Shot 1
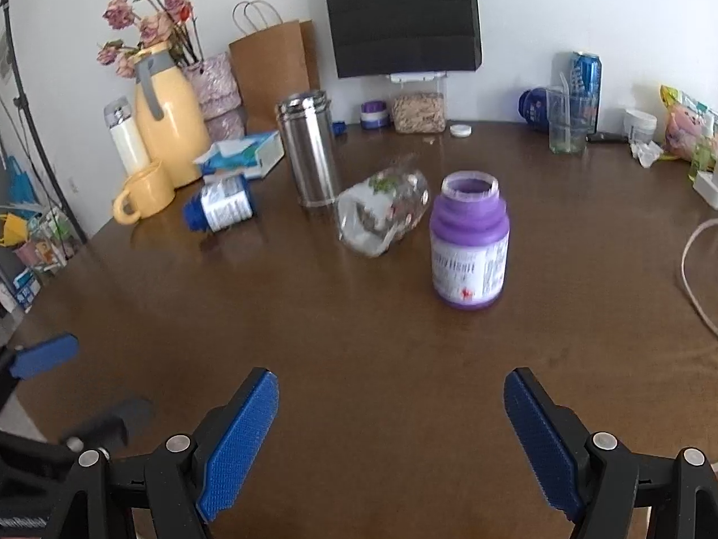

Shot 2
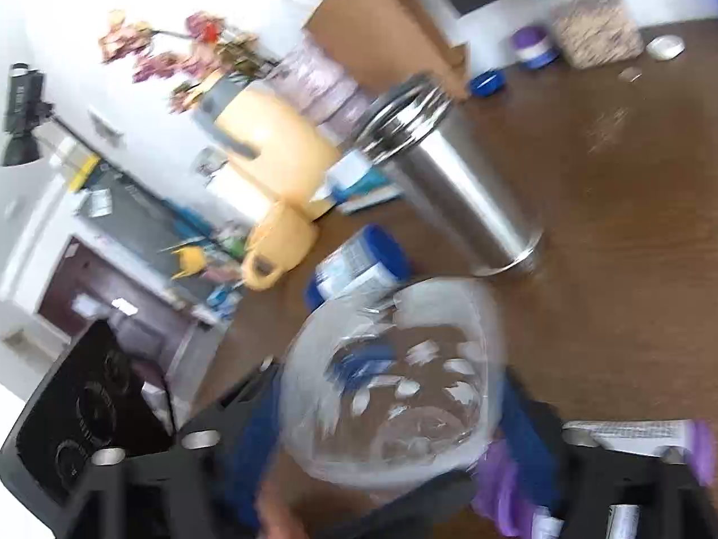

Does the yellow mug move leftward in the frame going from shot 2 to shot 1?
yes
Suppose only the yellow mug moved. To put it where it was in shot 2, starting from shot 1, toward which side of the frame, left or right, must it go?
right
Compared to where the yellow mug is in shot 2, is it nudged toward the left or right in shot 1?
left
